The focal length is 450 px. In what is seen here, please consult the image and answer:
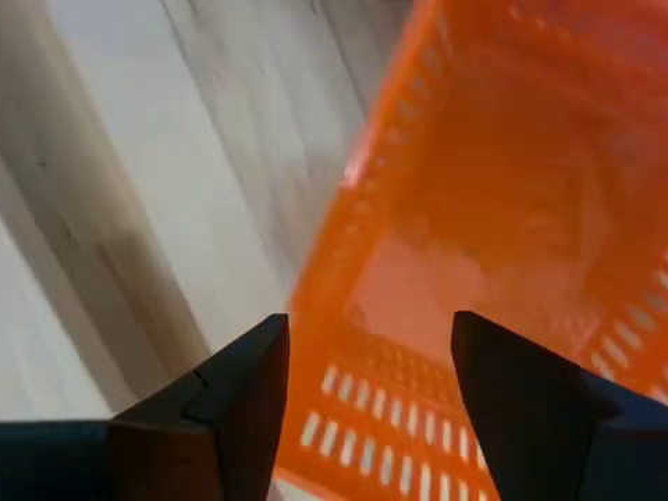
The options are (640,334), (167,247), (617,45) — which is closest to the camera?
(617,45)

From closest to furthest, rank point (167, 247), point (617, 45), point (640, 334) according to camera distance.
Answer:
point (617, 45) → point (640, 334) → point (167, 247)

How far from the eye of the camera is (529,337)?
165mm

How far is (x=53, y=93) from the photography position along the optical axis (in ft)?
0.574

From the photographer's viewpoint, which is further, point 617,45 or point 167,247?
point 167,247

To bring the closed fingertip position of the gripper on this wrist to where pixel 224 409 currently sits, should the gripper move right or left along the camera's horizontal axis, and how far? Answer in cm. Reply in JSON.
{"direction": "left", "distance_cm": 2.4}

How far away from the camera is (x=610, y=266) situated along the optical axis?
154 millimetres

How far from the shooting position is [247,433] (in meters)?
0.070

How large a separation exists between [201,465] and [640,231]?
156 mm

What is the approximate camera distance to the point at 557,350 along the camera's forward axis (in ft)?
0.540

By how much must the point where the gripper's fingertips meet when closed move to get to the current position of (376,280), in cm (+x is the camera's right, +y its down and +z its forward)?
(0.7, -0.9, 6.0)

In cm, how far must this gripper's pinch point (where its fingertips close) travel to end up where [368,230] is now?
5.3

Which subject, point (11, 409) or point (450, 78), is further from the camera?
point (11, 409)

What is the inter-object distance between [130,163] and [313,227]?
78mm

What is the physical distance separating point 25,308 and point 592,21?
21.0 centimetres

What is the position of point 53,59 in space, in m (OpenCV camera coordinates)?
(-0.108, -0.074, 0.171)

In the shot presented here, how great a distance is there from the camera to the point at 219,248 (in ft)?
0.592

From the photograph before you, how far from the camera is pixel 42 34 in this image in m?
0.169

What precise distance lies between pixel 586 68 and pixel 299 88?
3.62 inches

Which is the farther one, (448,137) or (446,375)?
(446,375)

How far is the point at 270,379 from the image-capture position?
84mm

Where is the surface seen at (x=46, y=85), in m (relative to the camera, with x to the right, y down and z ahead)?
(-0.113, -0.065, 0.174)

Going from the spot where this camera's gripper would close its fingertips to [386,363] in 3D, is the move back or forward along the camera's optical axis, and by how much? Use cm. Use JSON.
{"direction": "forward", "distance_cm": 6.4}

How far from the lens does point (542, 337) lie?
0.165m

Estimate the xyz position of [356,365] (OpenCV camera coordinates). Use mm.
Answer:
(9, 44, 171)

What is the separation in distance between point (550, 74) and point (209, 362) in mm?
133
